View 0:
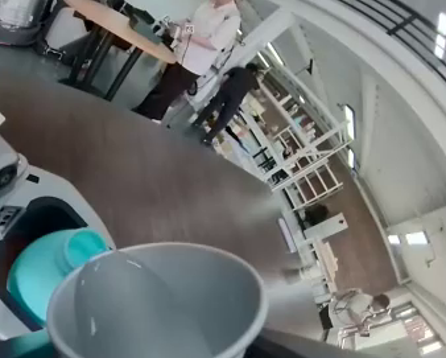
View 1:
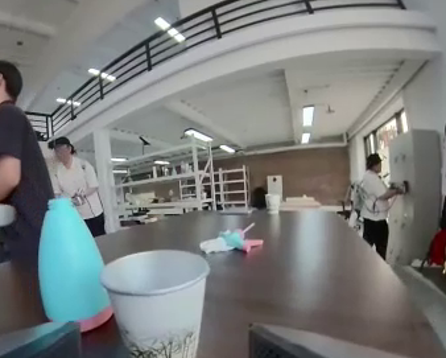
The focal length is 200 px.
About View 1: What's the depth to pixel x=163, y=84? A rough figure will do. The camera is 294 centimetres from pixel x=163, y=84.
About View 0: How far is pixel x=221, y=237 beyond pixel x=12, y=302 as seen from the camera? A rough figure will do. It's 41 centimetres deeper.
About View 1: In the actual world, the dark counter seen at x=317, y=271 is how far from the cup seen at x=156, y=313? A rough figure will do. About 30 centimetres, straight-line.
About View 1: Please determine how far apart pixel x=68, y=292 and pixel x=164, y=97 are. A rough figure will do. About 322 centimetres apart.
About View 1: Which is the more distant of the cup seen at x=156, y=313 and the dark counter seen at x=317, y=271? The dark counter lies farther out.
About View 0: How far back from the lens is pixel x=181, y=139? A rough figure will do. I'd say 59 centimetres.
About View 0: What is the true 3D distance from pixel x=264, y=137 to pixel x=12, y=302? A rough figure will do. approx 309 centimetres
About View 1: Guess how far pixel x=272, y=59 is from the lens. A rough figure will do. About 238 centimetres from the camera.
